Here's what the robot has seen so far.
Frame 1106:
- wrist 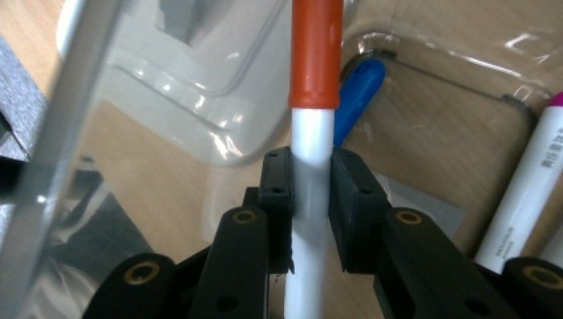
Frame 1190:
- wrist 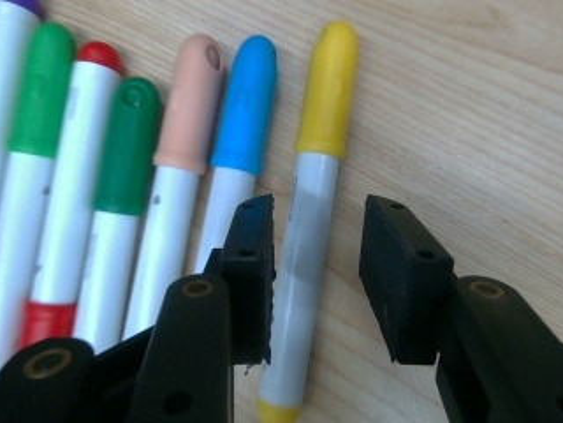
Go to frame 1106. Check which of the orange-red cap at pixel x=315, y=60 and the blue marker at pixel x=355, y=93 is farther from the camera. blue marker
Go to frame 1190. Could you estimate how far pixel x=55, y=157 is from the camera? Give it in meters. 0.131
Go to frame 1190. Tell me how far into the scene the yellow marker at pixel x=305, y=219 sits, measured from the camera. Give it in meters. 0.127
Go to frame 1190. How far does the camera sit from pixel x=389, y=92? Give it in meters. 0.140
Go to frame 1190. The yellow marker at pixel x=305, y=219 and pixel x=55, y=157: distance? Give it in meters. 0.088
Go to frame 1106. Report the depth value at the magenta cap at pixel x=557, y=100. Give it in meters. 0.133
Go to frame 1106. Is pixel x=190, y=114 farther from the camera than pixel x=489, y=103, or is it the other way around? pixel x=190, y=114
